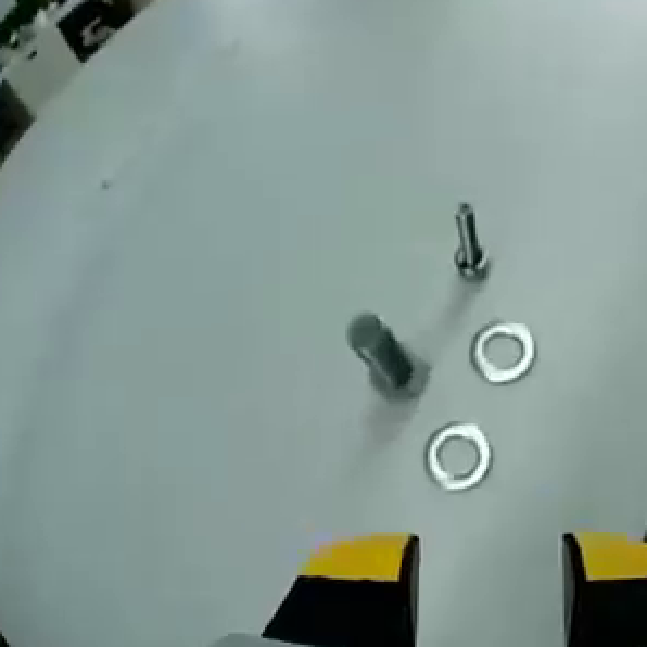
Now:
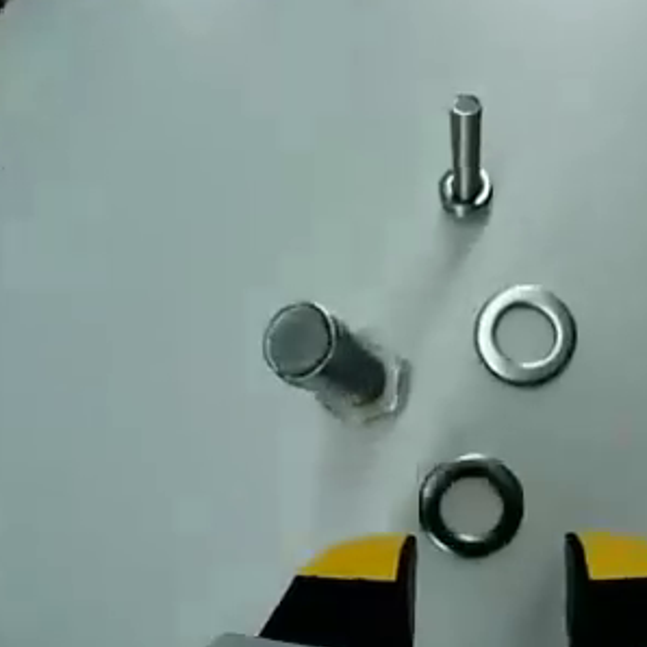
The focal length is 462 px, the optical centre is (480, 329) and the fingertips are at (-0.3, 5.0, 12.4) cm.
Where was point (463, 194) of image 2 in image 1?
[469, 261]
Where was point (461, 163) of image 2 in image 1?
[466, 244]
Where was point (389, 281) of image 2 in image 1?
[420, 315]
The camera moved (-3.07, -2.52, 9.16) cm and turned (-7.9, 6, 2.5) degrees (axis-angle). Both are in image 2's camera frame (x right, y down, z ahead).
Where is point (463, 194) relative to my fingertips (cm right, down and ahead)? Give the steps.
In image 1: (469, 261)
Lens distortion: small
With the camera's turn undone = (469, 261) rotated by (7.9, -6, -2.5) degrees = (415, 195)
Shift in x = 415 - 463 = -48 px
Pixels from centre = 415 - 480 = -65 px
Depth = (focal length · move right - pixels from centre · move ahead) / shift = (462 · (-3.07) - (-65) · 9.16) / (-48) = (-1418.34 - (-595.4)) / (-48) = -822.94 / (-48) = 17.1 cm
Right of the camera ≈ -0.7 cm
Down from the camera ≈ -5.2 cm
From the fingertips = (right, down, depth) - fingertips = (-0.7, -5.2, 17.1) - (-0.3, 5.0, 12.4) = (-0.4, -10.2, 4.7) cm
Between the fingers? no
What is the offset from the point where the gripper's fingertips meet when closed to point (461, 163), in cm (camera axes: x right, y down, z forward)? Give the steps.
In image 1: (466, 244)
Lens distortion: small
With the camera's turn undone = (466, 244) rotated by (7.9, -6, -2.5) degrees = (410, 177)
Shift in x = 410 - 461 = -51 px
Pixels from centre = 410 - 480 = -70 px
Depth = (focal length · move right - pixels from centre · move ahead) / shift = (462 · (-3.07) - (-70) · 9.16) / (-51) = (-1418.34 - (-641.2)) / (-51) = -777.14 / (-51) = 15.2 cm
Right of the camera ≈ -0.7 cm
Down from the camera ≈ -5.8 cm
From the fingertips = (right, down, depth) - fingertips = (-0.7, -5.8, 15.2) - (-0.3, 5.0, 12.4) = (-0.4, -10.8, 2.8) cm
Between the fingers? no
